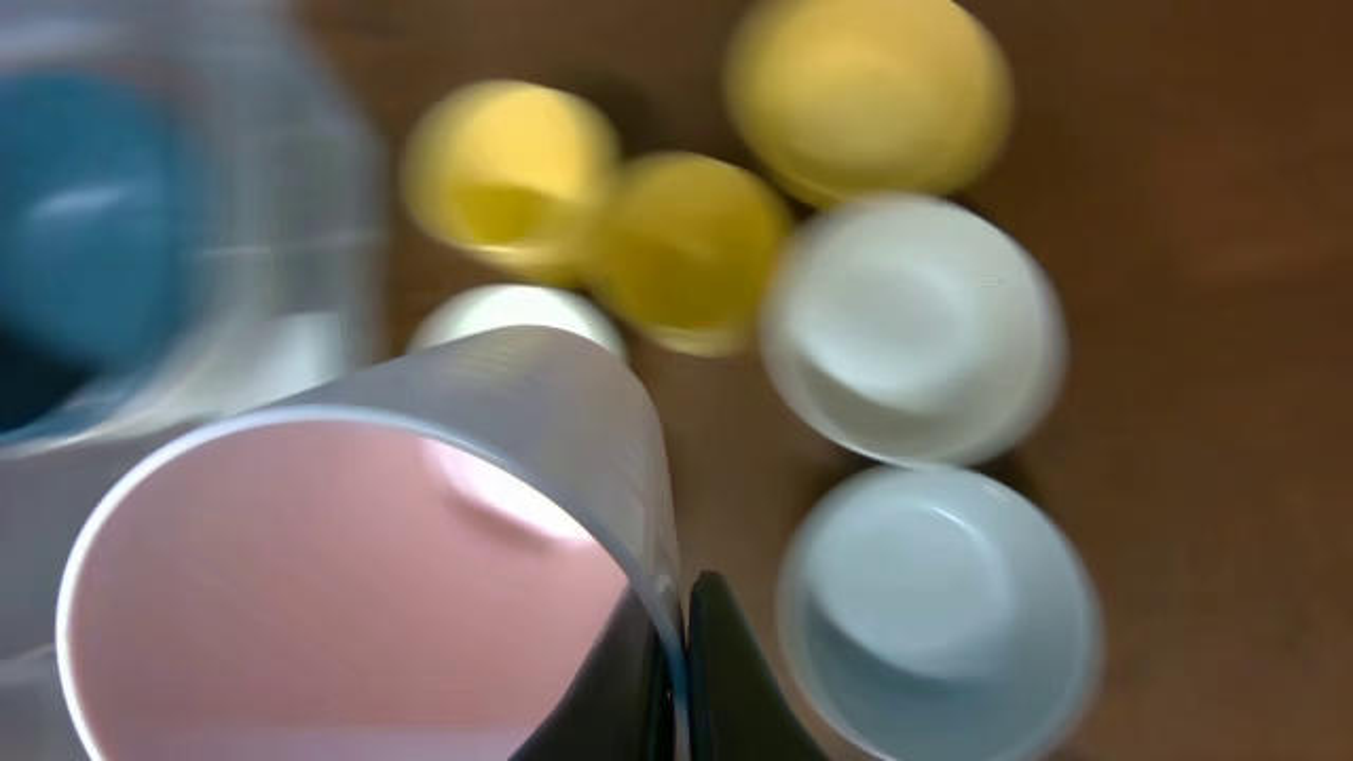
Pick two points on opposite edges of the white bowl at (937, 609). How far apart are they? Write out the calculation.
Real span ≈ 12.4 cm
Edges: (779, 614), (1098, 614)
Span in pixels = 1098 - 779 = 319 px
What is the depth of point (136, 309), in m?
0.352
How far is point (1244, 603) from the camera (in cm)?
30.4
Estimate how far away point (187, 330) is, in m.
0.289
